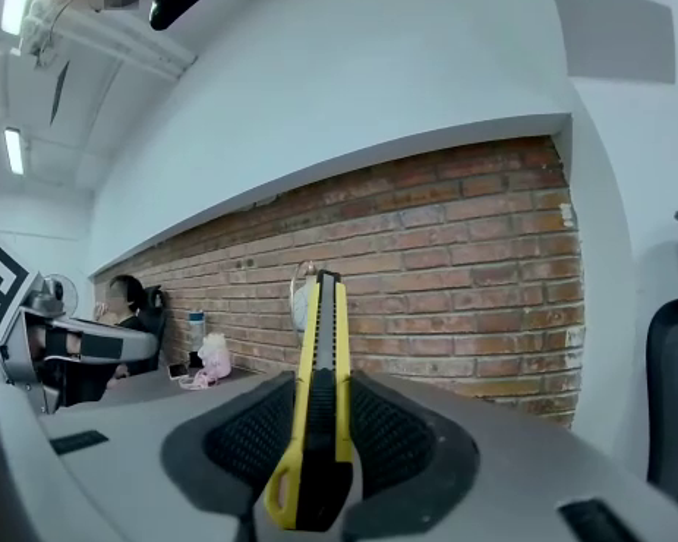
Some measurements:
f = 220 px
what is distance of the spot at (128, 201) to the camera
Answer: Approximately 130.0 cm.
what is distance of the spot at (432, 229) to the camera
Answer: Approximately 56.4 cm.
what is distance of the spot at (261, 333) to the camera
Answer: Approximately 80.2 cm.
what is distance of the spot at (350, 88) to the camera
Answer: Approximately 52.0 cm.
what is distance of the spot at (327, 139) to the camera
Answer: Approximately 54.6 cm.
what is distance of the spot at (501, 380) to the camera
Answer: Approximately 47.3 cm.
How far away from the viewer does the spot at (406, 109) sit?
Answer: Approximately 45.7 cm.
